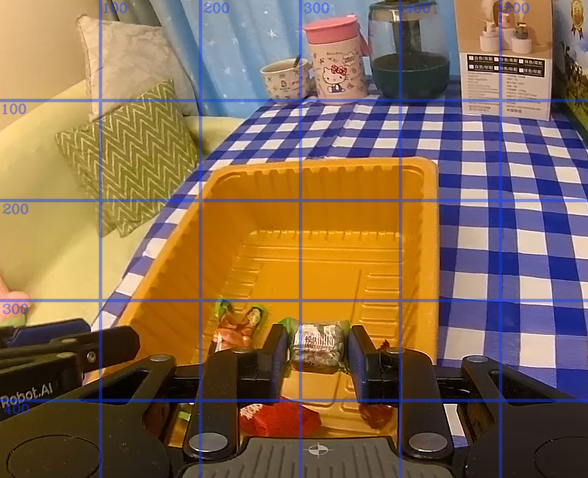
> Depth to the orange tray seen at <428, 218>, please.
It's 25.0 centimeters away.
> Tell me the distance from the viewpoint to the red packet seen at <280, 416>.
The red packet seen at <280, 416> sits about 20.2 centimeters away.
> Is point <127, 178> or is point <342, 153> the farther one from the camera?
Point <127, 178> is the farther one.
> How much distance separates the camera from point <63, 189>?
About 107.7 centimeters from the camera.
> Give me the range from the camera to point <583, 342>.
About 20.4 centimeters from the camera.
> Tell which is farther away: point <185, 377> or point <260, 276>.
Looks like point <260, 276>.
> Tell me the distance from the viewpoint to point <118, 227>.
Estimated at 110.5 centimeters.
